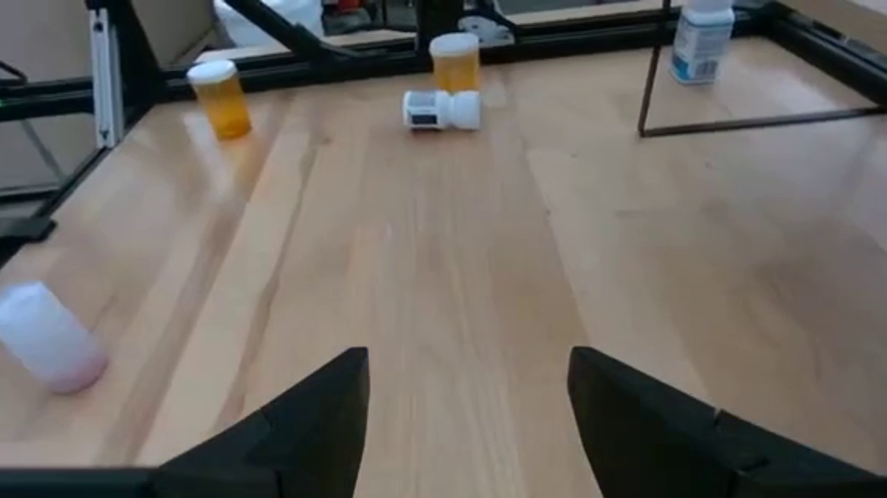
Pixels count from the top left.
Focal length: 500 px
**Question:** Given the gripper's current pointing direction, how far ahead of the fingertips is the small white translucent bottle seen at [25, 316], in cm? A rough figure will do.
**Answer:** 13 cm

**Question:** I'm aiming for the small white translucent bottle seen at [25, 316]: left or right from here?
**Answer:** Left

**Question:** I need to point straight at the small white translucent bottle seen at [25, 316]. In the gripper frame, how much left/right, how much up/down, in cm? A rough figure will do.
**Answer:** 21 cm to the left; 5 cm down

